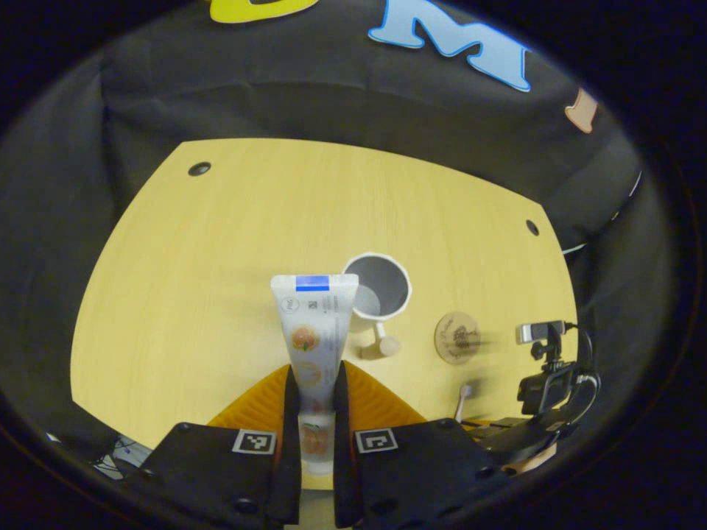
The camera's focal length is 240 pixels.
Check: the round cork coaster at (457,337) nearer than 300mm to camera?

Nope

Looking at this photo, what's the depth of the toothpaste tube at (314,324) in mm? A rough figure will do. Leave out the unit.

111

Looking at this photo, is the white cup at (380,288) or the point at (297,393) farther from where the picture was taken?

white cup at (380,288)

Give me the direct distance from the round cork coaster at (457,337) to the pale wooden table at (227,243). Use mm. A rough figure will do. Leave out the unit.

445

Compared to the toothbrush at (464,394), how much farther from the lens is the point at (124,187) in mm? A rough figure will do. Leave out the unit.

195

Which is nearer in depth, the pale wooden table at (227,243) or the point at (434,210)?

pale wooden table at (227,243)

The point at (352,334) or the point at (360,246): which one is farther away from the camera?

point at (360,246)

